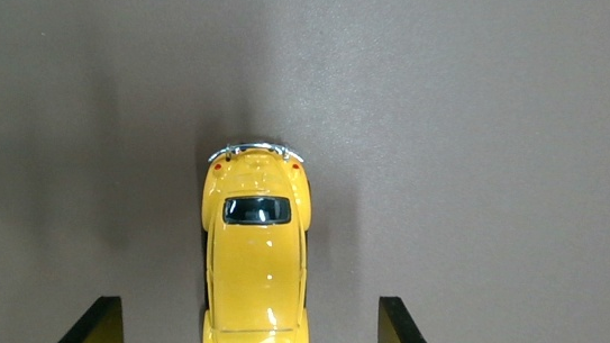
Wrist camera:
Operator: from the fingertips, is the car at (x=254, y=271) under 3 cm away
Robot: Yes
